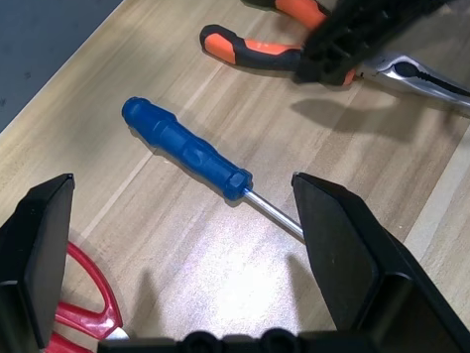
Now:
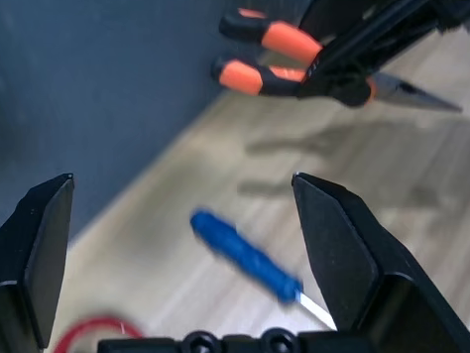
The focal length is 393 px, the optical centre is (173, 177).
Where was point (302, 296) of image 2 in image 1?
[251, 190]
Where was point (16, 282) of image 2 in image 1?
on the gripper
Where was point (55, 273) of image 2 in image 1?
on the gripper
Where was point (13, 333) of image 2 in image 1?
on the gripper
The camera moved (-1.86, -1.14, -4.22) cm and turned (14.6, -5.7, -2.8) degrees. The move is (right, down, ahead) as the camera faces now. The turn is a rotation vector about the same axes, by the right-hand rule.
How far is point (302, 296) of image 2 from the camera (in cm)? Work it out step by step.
In image 1: (251, 190)
Lens distortion: small
With the camera's turn undone = (251, 190) rotated by (-14.6, 5.7, 2.8) degrees = (294, 300)
Disparity in x = 294 − 302 = -8 px, too small to triangulate
Depth by eye ≈ 24.1 cm
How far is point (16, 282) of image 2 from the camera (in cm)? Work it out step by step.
In image 1: it moves with the camera, so can't triangulate
Depth by eye ≈ 8.0 cm
